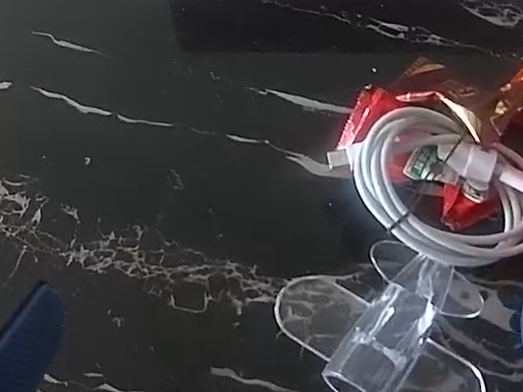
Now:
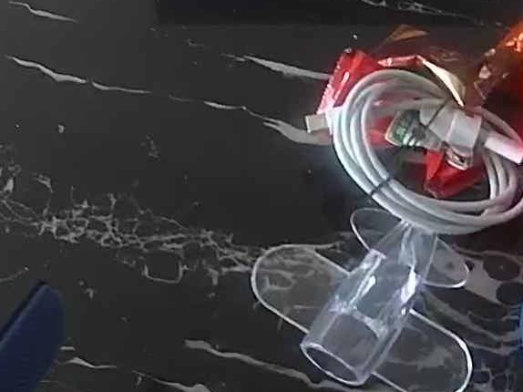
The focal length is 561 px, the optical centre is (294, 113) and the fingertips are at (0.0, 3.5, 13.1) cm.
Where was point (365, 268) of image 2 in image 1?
[384, 300]
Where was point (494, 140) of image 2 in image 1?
[509, 174]
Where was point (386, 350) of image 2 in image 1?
[404, 378]
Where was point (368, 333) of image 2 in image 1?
[386, 361]
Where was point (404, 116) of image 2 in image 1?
[422, 151]
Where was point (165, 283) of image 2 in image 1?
[190, 312]
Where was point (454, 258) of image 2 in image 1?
[469, 288]
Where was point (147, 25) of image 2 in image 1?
[169, 58]
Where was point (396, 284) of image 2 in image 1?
[414, 315]
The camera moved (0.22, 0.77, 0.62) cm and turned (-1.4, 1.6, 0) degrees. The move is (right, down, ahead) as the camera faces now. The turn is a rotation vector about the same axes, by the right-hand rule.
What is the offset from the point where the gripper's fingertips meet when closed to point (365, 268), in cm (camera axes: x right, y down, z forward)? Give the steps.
Same point in image 1: (384, 300)
Lens distortion: too large to triangulate
Estimated depth ≈ 16.2 cm
Right of the camera = (x − centre x) × depth ÷ focal length = (365 − 294) × 16.2 ÷ 561 = 2.1 cm
Down from the camera = (y − centre y) × depth ÷ focal length = (268 − 113) × 16.2 ÷ 561 = 4.5 cm
From the fingertips = (right, down, depth) − fingertips = (2.1, 4.5, 16.2) − (0.0, 3.5, 13.1) = (2.1, 1.0, 3.1) cm
Would the fingertips close on that exact spot? no
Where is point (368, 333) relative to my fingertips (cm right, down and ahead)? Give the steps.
Same point in image 1: (386, 361)
Lens distortion: too large to triangulate
Estimated depth ≈ 14.9 cm
Right of the camera ≈ 2.1 cm
Down from the camera ≈ 6.2 cm
From the fingertips = (right, down, depth) − fingertips = (2.1, 6.2, 14.9) − (0.0, 3.5, 13.1) = (2.1, 2.7, 1.8) cm
Would the fingertips close on that exact spot? no
